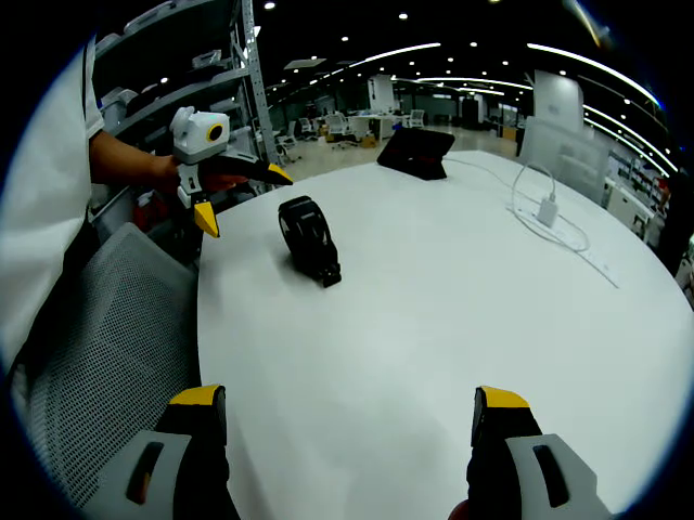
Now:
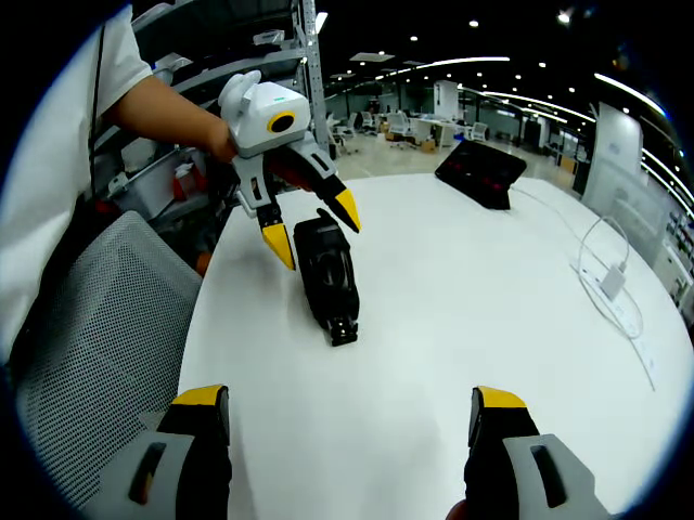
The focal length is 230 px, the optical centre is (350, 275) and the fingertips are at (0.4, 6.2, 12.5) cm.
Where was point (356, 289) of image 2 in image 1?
[333, 244]
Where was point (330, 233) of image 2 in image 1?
[308, 204]
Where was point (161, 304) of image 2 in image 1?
[165, 299]
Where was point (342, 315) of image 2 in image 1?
[326, 267]
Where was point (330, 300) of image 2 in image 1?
[316, 256]
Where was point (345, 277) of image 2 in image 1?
[324, 234]
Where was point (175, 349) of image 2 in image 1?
[182, 336]
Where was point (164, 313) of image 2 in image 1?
[168, 306]
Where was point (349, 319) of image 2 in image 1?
[332, 266]
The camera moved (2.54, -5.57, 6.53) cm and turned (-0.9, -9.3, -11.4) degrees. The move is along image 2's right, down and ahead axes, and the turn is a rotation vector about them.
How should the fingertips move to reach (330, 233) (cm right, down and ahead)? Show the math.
Same point in image 1: (308, 204)
Lens distortion: too large to triangulate
Depth by eye ~ 19.2 cm
Right of the camera = (x - centre x) * depth / focal length = (330 - 350) * 19.2 / 230 = -1.7 cm
Down from the camera = (y - centre y) * depth / focal length = (233 - 275) * 19.2 / 230 = -3.5 cm
From the fingertips = (right, down, depth) - fingertips = (-1.7, -3.5, 19.2) - (0.4, 6.2, 12.5) = (-2.1, -9.7, 6.7) cm
Between the fingers? no
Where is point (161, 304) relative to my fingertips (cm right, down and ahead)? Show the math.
Same point in image 1: (165, 299)
Lens distortion: too large to triangulate
Depth by eye ~ 22.1 cm
Right of the camera ~ -24.5 cm
Down from the camera ~ 3.9 cm
From the fingertips = (right, down, depth) - fingertips = (-24.5, 3.9, 22.1) - (0.4, 6.2, 12.5) = (-24.9, -2.3, 9.6) cm
Between the fingers? no
